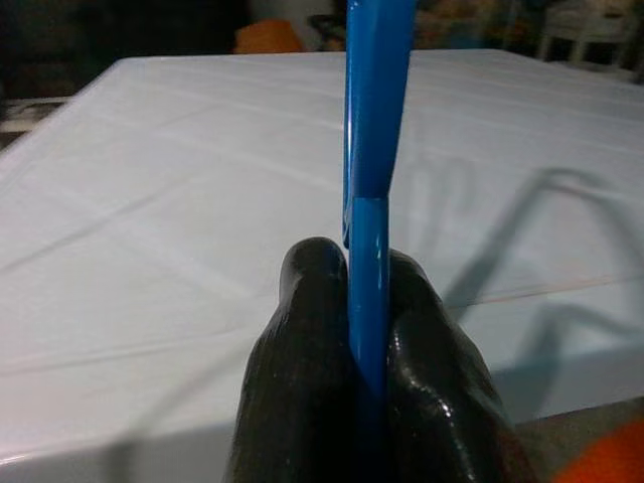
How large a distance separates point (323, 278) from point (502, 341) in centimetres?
11.7

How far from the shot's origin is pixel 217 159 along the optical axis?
0.32 metres

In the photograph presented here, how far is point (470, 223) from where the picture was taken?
239 mm

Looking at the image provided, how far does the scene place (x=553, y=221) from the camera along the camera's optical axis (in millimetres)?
244

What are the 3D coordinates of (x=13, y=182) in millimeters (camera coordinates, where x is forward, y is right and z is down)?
(281, -216, -40)

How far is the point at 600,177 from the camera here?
0.30m

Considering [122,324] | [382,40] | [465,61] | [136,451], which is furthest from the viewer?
[465,61]

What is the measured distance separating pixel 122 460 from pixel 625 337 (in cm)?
19.3

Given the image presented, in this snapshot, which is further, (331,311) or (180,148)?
(180,148)

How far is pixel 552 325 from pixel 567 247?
7.0 centimetres

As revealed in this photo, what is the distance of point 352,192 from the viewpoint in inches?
2.68

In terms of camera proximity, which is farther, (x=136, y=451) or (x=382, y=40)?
(x=136, y=451)

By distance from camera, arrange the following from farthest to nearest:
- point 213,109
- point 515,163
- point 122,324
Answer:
1. point 213,109
2. point 515,163
3. point 122,324

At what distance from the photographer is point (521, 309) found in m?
0.18

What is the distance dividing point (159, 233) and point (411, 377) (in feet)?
0.65

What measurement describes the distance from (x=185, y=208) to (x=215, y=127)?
17.1cm

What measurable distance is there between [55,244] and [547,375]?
0.24 metres

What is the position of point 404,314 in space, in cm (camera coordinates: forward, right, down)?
(6.7, 1.3, 1.2)

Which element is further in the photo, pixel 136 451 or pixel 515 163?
pixel 515 163

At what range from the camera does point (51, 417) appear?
126 mm

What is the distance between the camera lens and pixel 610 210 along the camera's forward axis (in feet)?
0.85

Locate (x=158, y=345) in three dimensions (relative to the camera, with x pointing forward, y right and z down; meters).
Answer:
(0.153, -0.063, 0.040)

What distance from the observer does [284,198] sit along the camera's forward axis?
263 millimetres
